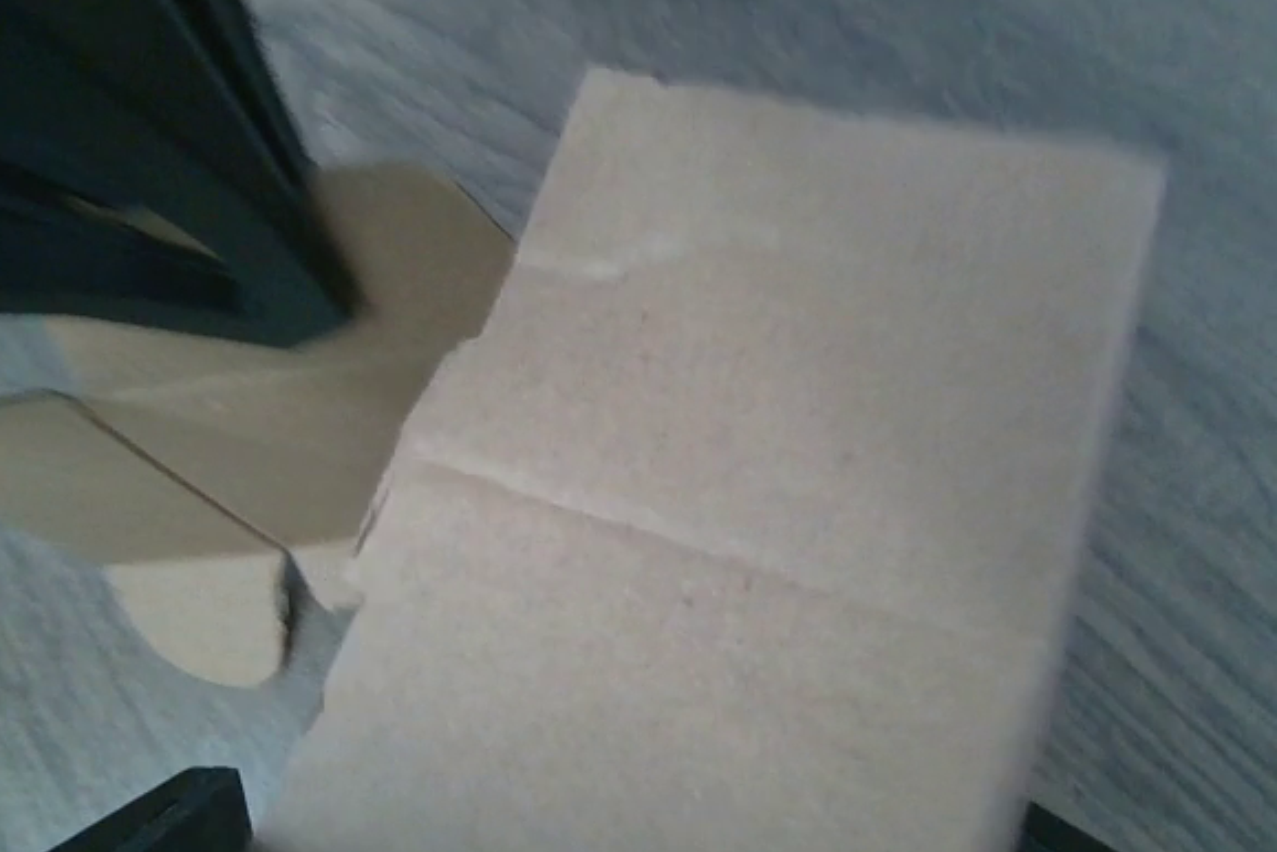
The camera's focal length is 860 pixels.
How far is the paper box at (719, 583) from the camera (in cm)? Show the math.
Actual size ≈ 6.4 cm
Edges: (382, 498), (1053, 668)
Size in pixels = √((1053 − 382)² + (668 − 498)²) = 692 px
Depth = focal length × actual size / size in pixels = 860 × 6.4 / 692 = 8.0 cm
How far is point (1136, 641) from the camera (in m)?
0.232
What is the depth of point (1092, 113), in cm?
28.8
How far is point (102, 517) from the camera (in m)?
0.217
